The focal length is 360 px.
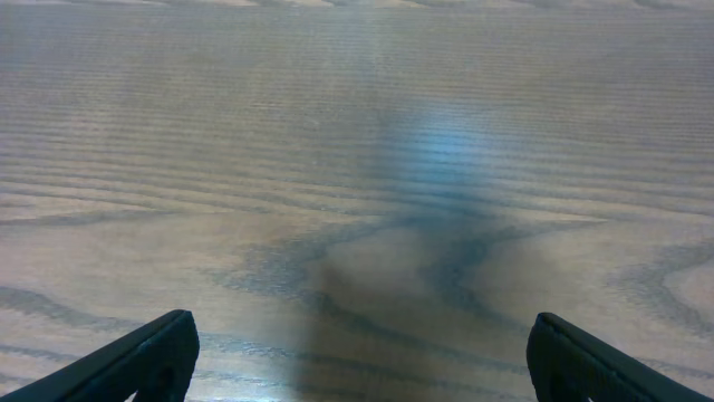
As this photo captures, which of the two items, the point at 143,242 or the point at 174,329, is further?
the point at 143,242

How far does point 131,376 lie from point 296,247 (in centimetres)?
13.6

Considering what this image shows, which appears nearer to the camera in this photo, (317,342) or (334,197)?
(317,342)

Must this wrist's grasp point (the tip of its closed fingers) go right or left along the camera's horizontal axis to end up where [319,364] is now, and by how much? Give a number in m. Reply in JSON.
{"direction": "left", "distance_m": 0.019}

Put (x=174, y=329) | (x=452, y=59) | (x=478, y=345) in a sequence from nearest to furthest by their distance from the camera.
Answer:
1. (x=174, y=329)
2. (x=478, y=345)
3. (x=452, y=59)

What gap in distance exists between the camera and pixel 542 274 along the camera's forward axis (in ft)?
0.644

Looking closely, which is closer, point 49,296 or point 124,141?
point 49,296

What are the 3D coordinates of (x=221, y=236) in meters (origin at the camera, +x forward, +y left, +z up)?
(0.209, 0.080, -0.020)

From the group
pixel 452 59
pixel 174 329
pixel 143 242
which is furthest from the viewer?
pixel 452 59

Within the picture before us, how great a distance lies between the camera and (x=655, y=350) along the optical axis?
0.590ft

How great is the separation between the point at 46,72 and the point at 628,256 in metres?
0.405

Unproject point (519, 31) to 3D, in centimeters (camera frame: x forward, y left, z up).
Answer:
(27.0, -12.0, 12.8)

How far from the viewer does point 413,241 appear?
20.5 centimetres

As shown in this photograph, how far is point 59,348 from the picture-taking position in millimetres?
186

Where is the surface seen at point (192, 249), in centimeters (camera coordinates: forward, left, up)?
(20.6, 9.6, -2.7)

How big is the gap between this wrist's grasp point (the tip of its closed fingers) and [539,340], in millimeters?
46

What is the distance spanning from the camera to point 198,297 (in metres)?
0.195

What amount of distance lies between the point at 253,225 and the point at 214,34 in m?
0.163

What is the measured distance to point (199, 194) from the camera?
22.0 cm

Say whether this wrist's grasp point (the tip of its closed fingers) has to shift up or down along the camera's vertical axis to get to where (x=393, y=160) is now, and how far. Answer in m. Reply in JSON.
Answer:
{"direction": "up", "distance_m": 0.060}

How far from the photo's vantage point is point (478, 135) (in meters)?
0.233

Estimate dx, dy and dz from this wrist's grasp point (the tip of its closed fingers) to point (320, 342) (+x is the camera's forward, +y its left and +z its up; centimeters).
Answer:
(9.0, 1.9, -3.8)

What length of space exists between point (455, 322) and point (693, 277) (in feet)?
0.435

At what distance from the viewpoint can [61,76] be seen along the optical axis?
262mm

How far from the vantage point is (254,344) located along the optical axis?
0.185 m

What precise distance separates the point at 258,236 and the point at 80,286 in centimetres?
10.1

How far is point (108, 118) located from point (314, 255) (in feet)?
0.572
